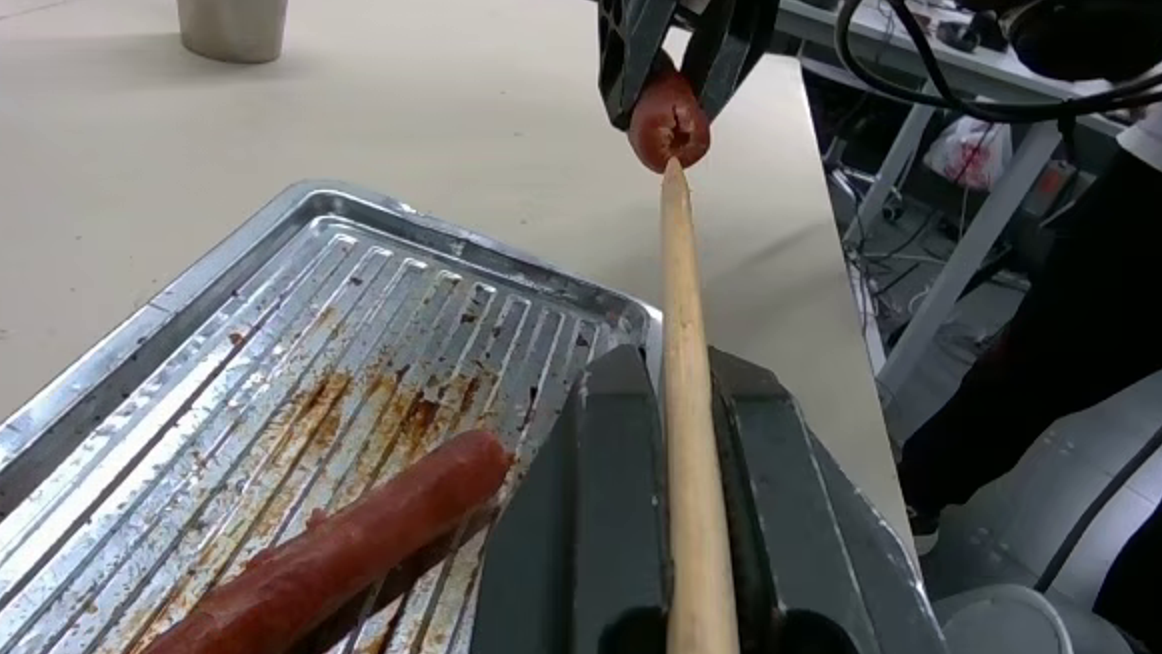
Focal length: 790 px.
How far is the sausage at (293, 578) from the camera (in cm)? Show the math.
Real size ~ 1.8 cm
Endpoints: (270, 548), (324, 618)
Apparent size = sqrt((324 - 270)**2 + (618 - 548)**2) = 88 px
Depth = focal length * real size / apparent size = 790 * 1.8 / 88 = 16.2 cm
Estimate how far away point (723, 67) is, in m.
0.186
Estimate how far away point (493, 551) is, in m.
0.064
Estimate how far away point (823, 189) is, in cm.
48.3
